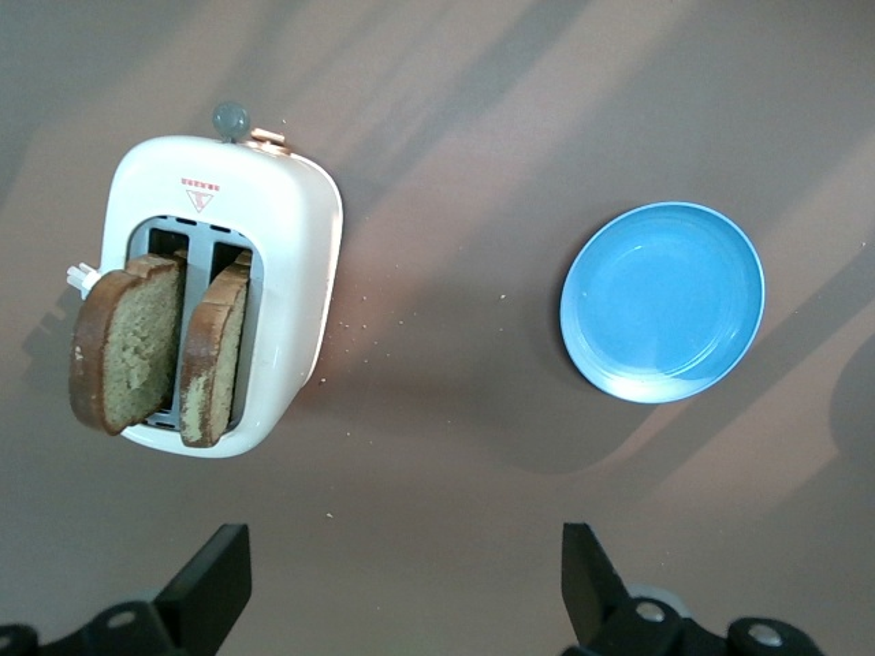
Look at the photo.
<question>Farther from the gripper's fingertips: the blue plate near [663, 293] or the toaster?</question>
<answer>The blue plate.</answer>
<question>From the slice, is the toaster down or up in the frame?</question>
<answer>Up.</answer>
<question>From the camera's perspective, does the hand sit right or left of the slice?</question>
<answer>Right.</answer>
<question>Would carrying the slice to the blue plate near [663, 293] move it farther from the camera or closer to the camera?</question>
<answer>Farther.</answer>
